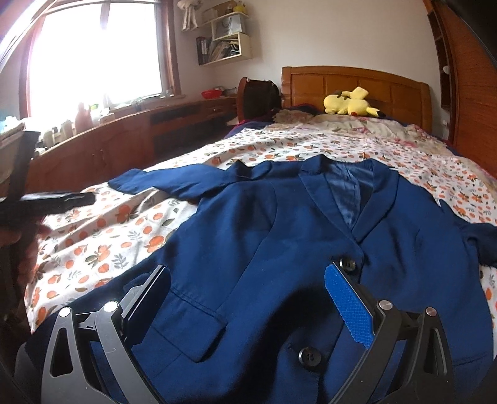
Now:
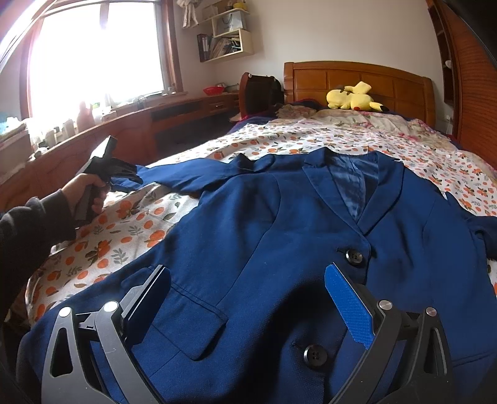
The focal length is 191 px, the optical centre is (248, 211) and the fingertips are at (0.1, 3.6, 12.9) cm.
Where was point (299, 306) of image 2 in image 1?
[295, 311]
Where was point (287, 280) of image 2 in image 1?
[284, 287]
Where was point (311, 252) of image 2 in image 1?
[306, 260]
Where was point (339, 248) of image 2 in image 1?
[334, 256]
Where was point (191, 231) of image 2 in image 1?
[190, 237]
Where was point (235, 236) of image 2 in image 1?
[234, 243]
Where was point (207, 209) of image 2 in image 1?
[205, 216]
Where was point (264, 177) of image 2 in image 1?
[262, 185]
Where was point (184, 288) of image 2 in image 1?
[185, 293]
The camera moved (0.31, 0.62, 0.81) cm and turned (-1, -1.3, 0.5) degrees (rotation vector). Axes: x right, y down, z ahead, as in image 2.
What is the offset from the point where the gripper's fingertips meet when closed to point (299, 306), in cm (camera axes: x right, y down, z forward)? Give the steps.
In image 1: (295, 311)
Lens distortion: too large to triangulate
Estimated depth ~ 12.9 cm
Right of the camera ~ 3.9 cm
Down from the camera ~ 7.3 cm
From the fingertips = (right, down, depth) - fingertips = (3.9, 7.3, 12.9) - (0.1, 3.6, 12.9) = (3.8, 3.7, 0.0) cm
If I closed now, would that point be between the fingertips? no
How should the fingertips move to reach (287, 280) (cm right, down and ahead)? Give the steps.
In image 1: (284, 287)
Lens distortion: small
With the camera's turn undone = (284, 287) rotated by (1, 1.3, -0.5) degrees = (289, 283)
Disparity in y = 283 - 280 = 3 px, too small to triangulate
Estimated depth ~ 14.6 cm
Right of the camera ~ 3.2 cm
Down from the camera ~ 5.7 cm
From the fingertips = (right, down, depth) - fingertips = (3.2, 5.7, 14.6) - (0.1, 3.6, 12.9) = (3.1, 2.1, 1.7) cm
If I closed now, would that point be between the fingertips? no
